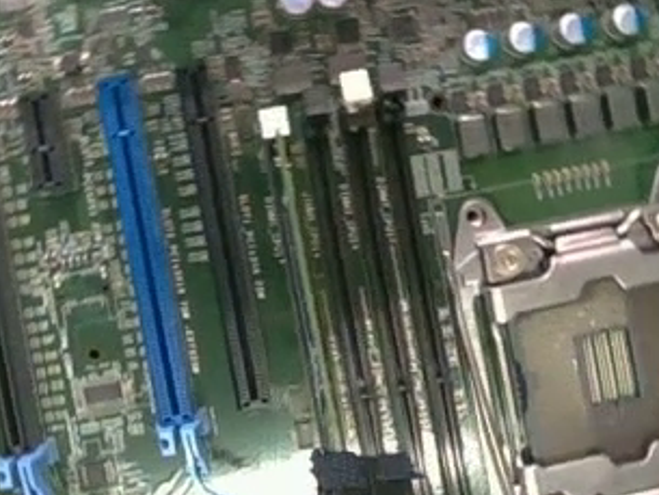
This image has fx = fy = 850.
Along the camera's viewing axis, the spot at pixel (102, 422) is 9.1 in out.
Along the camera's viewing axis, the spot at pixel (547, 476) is 9.2 in out.
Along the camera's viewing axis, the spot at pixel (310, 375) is 9.2 in out.
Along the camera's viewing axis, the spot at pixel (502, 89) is 9.0 in out.
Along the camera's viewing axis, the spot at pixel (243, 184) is 9.0 in out.
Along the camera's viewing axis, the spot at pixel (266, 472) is 9.2 in out.
